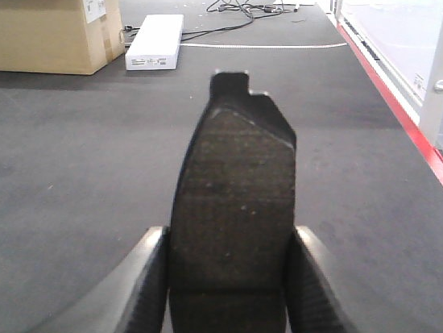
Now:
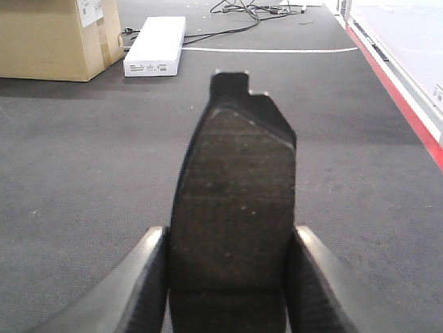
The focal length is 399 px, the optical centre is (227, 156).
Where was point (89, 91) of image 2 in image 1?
[93, 83]
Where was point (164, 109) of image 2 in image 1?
[165, 99]
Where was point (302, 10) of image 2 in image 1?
[295, 9]
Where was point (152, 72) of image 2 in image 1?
[153, 65]
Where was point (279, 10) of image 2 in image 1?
[272, 9]
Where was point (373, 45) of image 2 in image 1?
[362, 41]
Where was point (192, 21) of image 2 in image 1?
[189, 19]
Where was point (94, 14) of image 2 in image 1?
[98, 11]
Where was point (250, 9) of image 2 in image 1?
[245, 8]
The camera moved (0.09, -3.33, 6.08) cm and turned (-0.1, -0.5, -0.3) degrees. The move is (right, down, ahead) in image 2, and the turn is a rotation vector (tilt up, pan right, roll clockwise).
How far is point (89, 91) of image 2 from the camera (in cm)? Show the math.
In image 1: (93, 83)
Lens distortion: small
Without the rotation = (93, 83) rotated by (0.1, 0.5, 0.3) degrees = (97, 82)
Disparity in y = 82 − 91 = -9 px, too small to triangulate
Depth by eye ≈ 97.4 cm
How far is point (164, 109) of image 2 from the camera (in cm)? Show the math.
In image 1: (165, 99)
Lens distortion: small
Without the rotation = (165, 99) rotated by (0.1, 0.5, 0.3) degrees = (169, 98)
Disparity in y = 98 − 109 = -11 px
Pixels from centre = 98 − 156 = -58 px
Depth = (focal length × move down − pixels from centre × move ahead) ÷ disparity = (399 × (-3.33) − (-58) × 6.08) ÷ (-11) = (-1328.67 − (-352.64)) ÷ (-11) = -976.03 ÷ (-11) = 88.7 cm
